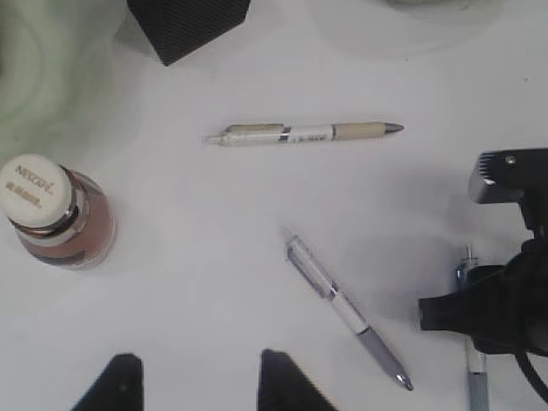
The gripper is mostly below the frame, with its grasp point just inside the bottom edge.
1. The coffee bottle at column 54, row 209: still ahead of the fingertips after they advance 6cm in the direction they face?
Yes
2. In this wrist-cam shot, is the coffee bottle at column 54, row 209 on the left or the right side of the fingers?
My answer: left.
